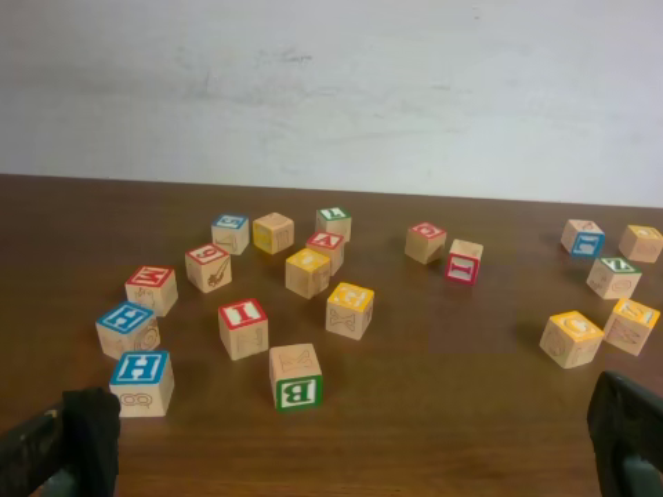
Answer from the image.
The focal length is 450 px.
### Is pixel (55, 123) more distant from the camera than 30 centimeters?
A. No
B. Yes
B. Yes

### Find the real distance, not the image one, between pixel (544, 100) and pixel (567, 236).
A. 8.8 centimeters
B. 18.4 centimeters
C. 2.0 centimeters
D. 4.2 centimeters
B. 18.4 centimeters

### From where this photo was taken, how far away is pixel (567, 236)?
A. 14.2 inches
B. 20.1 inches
B. 20.1 inches

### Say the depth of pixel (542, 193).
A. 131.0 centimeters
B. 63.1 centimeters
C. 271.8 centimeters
B. 63.1 centimeters

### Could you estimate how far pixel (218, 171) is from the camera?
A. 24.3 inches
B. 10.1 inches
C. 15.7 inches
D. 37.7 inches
A. 24.3 inches

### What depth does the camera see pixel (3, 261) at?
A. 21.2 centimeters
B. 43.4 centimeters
B. 43.4 centimeters

